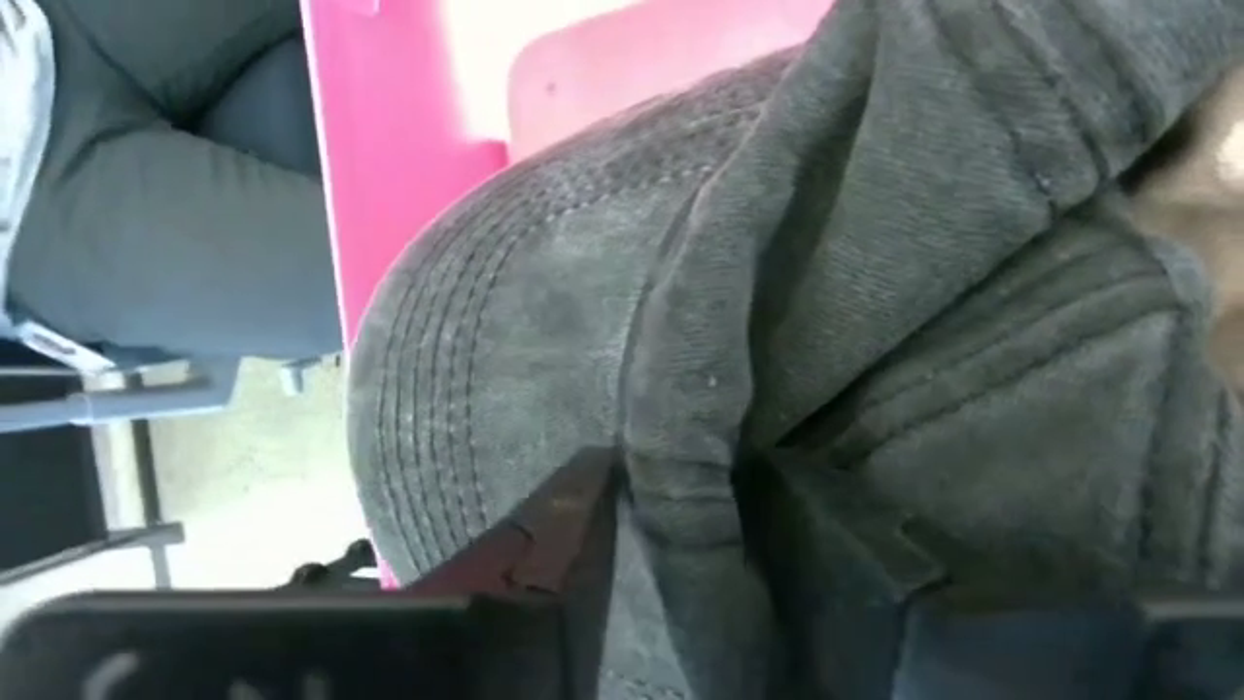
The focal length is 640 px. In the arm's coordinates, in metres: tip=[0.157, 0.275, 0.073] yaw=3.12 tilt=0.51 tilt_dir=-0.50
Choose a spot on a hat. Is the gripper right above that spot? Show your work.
Hat: pixel (685, 467)
Where the gripper would land: (688, 461)
Error right in the picture ≈ 0.006 m
Error up in the picture ≈ 0.005 m
Picture right, in the arm's axes = (cos(yaw), sin(yaw)) = (cos(3.12), sin(3.12)) = (-1.000, 0.022)
Picture up, in the arm's axes = (-sin(yaw), cos(yaw)) = (-0.022, -1.000)
Move = error right × picture right + error up × picture up = 0.006 × (-1.000, 0.022) + 0.005 × (-0.022, -1.000) = (-0.006, -0.005) m
Goal = tip + move = (0.157, 0.275) + (-0.006, -0.005) = (0.151, 0.270) m
Distance to move = √((-0.006)² + (-0.005)²) = 0.008 m
Lined up (within 0.02 m)? 0.008 < 0.02, so yes
